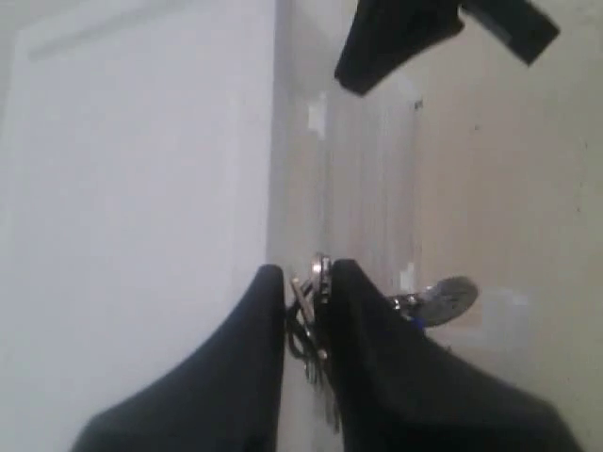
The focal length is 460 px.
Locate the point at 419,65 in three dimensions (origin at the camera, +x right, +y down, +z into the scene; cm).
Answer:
(11.8, -13.8, 46.0)

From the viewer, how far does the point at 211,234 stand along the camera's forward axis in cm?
25.7

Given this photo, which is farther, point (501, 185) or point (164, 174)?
point (501, 185)

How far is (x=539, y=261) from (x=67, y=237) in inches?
14.05

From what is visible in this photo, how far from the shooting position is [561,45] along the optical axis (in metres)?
0.398

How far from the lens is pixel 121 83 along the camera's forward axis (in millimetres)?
318

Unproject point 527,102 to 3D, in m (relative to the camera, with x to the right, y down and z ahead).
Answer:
(0.196, -0.089, 0.403)

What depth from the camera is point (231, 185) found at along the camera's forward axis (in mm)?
255

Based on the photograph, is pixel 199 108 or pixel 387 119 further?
pixel 387 119

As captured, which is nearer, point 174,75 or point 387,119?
point 174,75

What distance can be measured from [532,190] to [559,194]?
1.9 cm

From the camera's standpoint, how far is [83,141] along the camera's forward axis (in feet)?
1.077

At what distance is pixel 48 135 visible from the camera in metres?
0.351

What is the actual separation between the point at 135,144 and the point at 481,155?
0.954 ft

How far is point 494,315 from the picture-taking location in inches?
15.05

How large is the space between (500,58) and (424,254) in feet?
0.621

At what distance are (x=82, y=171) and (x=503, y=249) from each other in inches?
13.13

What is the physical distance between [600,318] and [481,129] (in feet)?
0.585

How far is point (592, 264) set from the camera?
35.7 cm

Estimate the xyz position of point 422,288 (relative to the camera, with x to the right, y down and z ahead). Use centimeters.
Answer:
(11.0, 7.5, 41.7)

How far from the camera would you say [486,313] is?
0.386 meters
